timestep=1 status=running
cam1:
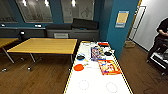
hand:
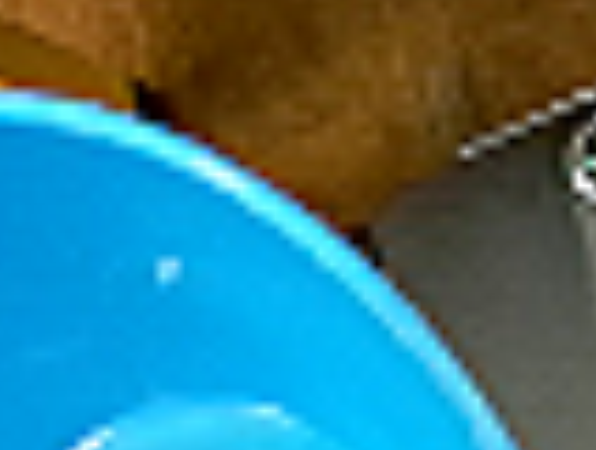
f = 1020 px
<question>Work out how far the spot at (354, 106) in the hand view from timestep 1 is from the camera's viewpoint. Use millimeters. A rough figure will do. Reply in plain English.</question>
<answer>Maybe 1041 millimeters.</answer>
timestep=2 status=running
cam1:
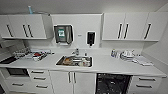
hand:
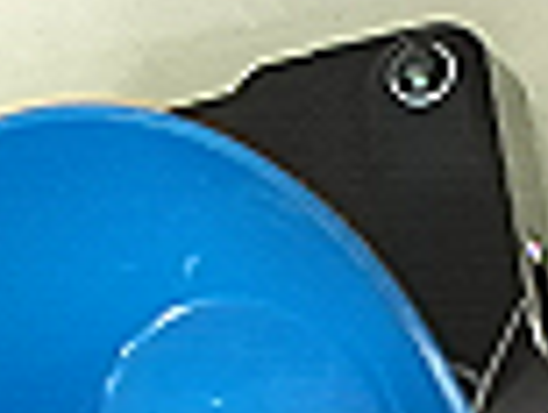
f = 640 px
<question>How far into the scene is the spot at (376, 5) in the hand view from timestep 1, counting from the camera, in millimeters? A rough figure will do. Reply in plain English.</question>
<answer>It's roughly 1046 millimeters from the lens.</answer>
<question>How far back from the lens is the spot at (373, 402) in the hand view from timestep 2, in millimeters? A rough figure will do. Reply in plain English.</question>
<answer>Somewhere near 153 millimeters.</answer>
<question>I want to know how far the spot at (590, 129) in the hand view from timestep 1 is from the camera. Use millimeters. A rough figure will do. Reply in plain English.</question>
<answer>I'd say 587 millimeters.</answer>
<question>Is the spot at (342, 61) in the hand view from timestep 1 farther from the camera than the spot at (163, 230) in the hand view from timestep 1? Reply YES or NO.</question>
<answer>YES</answer>
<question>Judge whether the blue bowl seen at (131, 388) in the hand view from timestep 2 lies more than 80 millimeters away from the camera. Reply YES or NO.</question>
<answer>YES</answer>
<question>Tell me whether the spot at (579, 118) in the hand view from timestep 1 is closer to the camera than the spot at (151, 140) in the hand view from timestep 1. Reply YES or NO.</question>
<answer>NO</answer>
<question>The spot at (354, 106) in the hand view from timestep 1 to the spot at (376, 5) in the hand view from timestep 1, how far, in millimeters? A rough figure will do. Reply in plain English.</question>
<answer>Somewhere around 104 millimeters.</answer>
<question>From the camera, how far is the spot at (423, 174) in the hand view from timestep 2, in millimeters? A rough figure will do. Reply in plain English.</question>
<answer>527 millimeters.</answer>
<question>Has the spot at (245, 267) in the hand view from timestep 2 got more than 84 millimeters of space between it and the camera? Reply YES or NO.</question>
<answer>YES</answer>
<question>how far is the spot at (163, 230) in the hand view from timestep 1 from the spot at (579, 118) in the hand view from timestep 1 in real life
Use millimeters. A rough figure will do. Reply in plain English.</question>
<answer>roughly 492 millimeters</answer>
